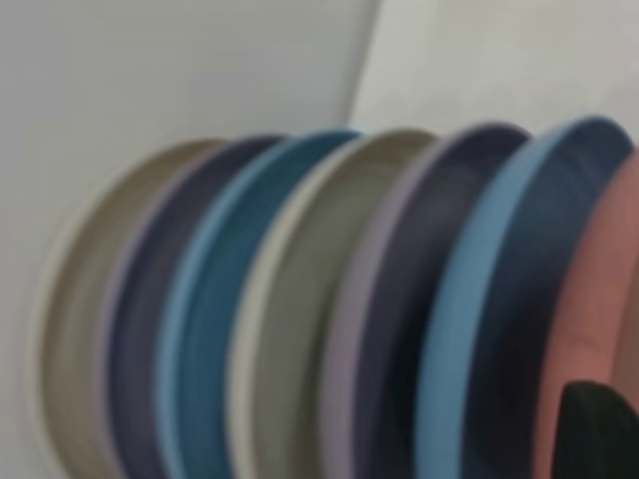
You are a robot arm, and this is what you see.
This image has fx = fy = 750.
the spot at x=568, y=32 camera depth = 45.5 centimeters.
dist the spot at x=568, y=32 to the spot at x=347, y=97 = 18.3 centimeters.
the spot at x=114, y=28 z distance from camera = 50.7 centimeters.
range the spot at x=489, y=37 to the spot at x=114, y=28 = 24.4 centimeters.
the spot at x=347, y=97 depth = 58.4 centimeters.
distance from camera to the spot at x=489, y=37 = 48.5 centimeters.
